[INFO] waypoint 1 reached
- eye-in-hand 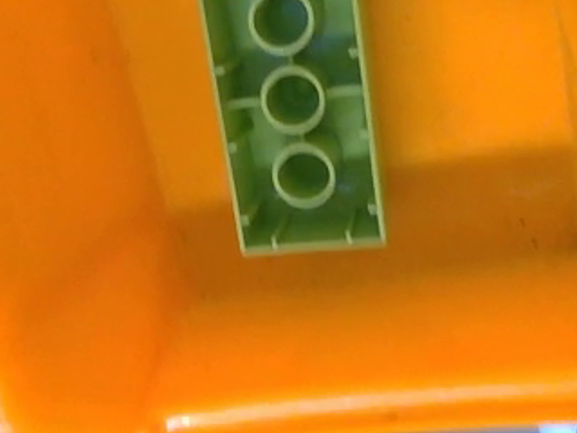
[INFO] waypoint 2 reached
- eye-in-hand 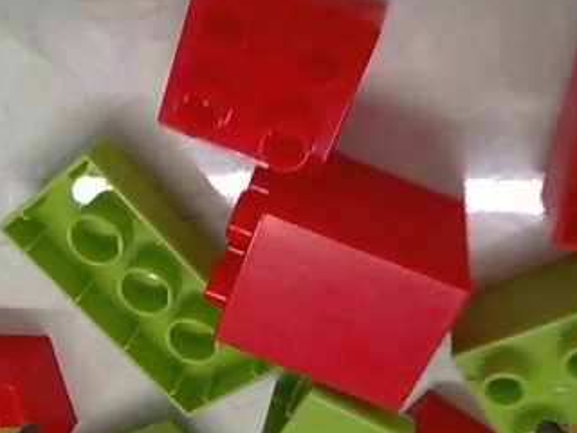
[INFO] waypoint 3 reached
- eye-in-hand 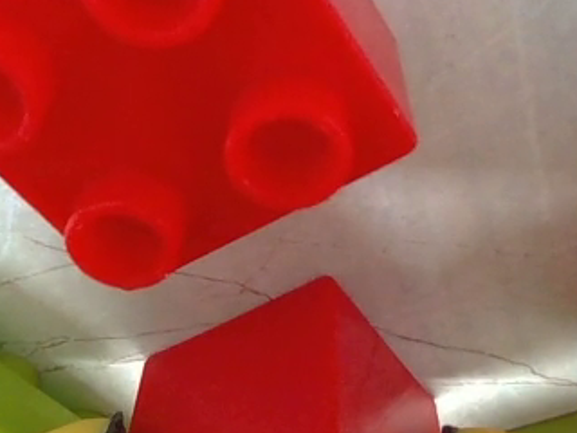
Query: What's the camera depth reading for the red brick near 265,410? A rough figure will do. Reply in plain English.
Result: Maybe 3 inches.
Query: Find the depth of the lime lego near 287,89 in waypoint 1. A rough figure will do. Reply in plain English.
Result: The depth is 6 inches.
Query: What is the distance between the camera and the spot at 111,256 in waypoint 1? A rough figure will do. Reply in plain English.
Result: 6 inches, roughly.
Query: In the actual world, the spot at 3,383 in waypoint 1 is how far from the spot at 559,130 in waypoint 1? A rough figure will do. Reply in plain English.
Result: It's about 5 inches.
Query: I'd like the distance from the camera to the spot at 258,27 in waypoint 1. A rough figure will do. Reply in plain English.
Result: Approximately 6 inches.
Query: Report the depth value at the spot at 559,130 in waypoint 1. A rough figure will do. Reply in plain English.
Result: The camera is 6 inches from the spot at 559,130 in waypoint 1.
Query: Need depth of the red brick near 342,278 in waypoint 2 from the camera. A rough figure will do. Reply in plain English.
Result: It's roughly 5 inches from the lens.
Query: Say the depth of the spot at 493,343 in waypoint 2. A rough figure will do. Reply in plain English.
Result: Roughly 5 inches.
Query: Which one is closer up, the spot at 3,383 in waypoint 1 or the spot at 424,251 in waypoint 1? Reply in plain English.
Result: It looks like the spot at 3,383 in waypoint 1 is nearer.
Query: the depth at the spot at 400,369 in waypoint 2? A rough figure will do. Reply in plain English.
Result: The depth is 5 inches.
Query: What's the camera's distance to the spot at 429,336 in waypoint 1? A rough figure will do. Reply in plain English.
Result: Its depth is about 6 inches.
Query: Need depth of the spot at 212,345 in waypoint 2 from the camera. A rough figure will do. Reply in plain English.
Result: I'd estimate 7 inches.
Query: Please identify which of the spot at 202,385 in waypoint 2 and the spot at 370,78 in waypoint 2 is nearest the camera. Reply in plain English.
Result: The spot at 370,78 in waypoint 2 is nearer.
